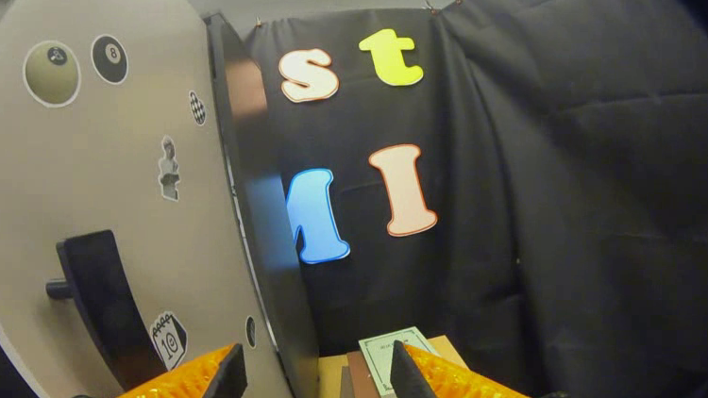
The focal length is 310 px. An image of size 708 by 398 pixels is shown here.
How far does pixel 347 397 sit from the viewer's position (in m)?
0.551

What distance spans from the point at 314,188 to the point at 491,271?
0.634m

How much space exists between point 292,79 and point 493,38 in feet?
2.292

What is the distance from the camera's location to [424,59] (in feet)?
3.228

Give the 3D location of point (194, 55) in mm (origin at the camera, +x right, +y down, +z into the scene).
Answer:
(-193, -216, 304)

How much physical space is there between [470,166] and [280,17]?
93.5 centimetres

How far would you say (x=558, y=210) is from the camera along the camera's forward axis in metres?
0.677

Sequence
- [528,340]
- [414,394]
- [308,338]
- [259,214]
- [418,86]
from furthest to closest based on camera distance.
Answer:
[418,86] > [528,340] > [308,338] > [259,214] > [414,394]

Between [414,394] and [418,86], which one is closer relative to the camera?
[414,394]

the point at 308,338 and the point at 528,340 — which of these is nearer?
the point at 308,338

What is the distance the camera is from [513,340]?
80.4cm

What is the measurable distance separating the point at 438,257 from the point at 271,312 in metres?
0.682

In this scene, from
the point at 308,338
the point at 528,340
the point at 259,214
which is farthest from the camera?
the point at 528,340

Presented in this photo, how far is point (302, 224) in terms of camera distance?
0.860 m

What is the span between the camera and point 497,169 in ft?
2.862

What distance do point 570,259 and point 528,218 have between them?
19.2cm

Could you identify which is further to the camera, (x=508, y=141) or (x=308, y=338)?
(x=508, y=141)

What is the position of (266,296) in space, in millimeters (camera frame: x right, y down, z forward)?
(-118, 151, 378)

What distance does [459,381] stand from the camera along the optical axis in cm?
9.4

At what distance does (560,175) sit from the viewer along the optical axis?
666 mm

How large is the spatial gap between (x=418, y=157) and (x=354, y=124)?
238 millimetres

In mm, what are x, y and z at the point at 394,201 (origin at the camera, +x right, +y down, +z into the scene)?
(126, 7, 931)

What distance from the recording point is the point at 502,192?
86.0 centimetres
